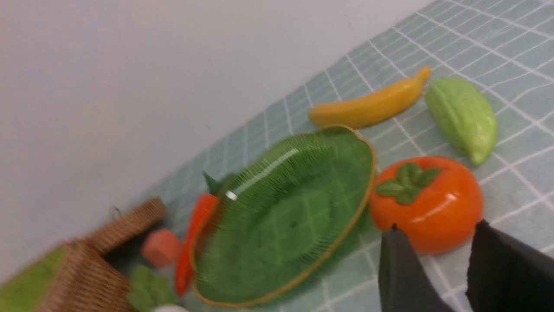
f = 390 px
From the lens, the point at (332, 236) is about 40.1 centimeters away.
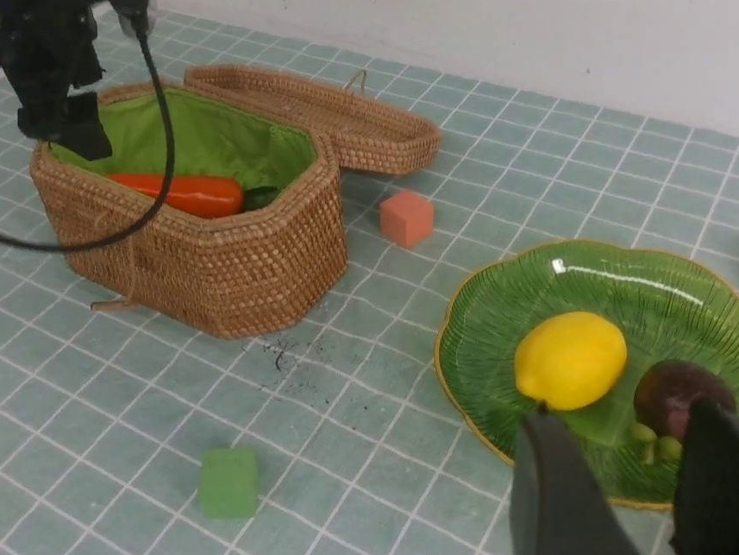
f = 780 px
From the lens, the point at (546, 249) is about 66.3 centimeters away.
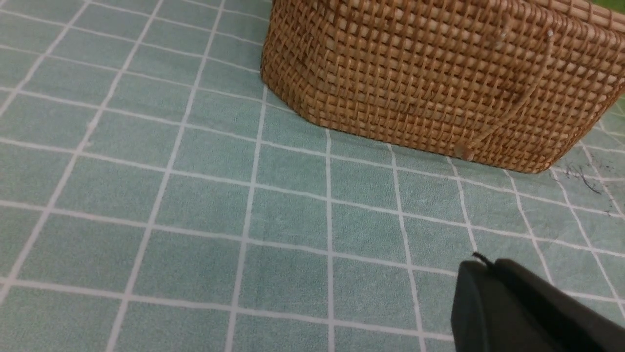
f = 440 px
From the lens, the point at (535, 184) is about 37.5 centimeters away.
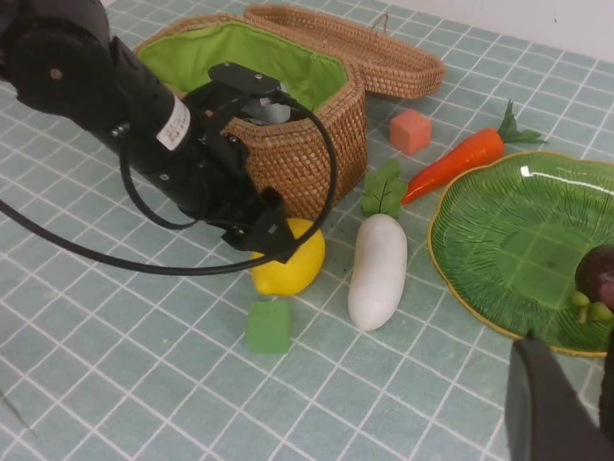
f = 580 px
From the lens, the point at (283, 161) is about 56.2 centimeters away.
